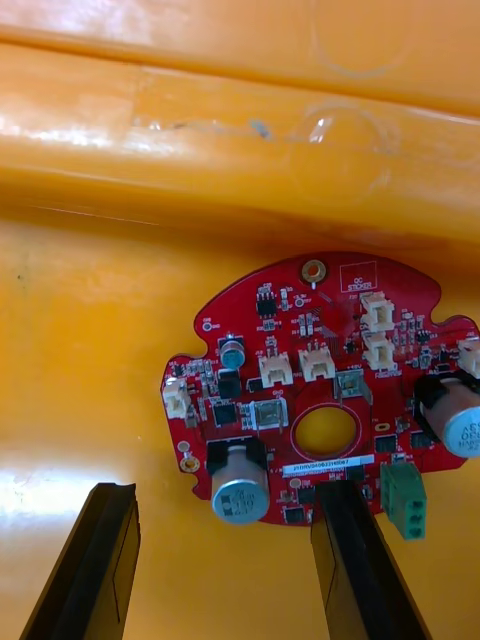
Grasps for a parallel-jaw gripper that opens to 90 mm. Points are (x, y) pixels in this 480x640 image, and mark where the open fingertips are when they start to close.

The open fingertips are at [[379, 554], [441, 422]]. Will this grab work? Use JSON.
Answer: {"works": false, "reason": "blocked"}

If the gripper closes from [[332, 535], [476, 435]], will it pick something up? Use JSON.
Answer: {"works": false, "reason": "blocked"}

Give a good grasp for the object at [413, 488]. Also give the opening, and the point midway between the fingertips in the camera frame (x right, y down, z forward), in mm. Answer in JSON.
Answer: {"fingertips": [[350, 487], [446, 495]], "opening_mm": 31, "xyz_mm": [52, 56, 121]}

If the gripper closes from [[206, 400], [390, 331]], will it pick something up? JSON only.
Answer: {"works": false, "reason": "blocked"}

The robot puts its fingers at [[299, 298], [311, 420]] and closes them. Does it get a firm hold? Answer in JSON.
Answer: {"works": true}

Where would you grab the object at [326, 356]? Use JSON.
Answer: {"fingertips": [[287, 285], [301, 433]]}

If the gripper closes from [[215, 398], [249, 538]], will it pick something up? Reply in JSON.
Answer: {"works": true}

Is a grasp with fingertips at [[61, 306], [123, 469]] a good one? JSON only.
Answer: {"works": false, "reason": "misses"}

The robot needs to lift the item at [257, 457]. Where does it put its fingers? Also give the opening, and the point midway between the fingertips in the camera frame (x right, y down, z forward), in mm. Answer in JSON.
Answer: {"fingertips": [[174, 474], [303, 470]], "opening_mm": 39, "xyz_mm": [2, 49, 117]}

